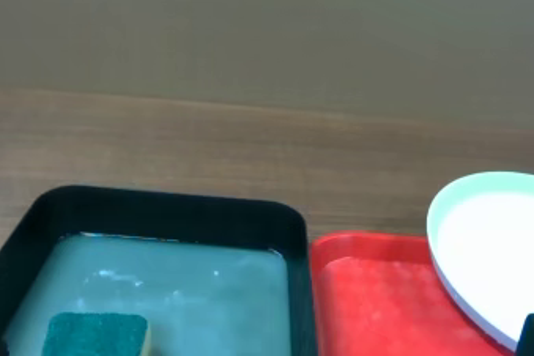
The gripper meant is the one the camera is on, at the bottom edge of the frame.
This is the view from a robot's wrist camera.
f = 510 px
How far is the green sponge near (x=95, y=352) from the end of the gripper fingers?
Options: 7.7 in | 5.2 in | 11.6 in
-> 7.7 in
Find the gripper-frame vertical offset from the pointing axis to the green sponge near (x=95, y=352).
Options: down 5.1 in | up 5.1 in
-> down 5.1 in
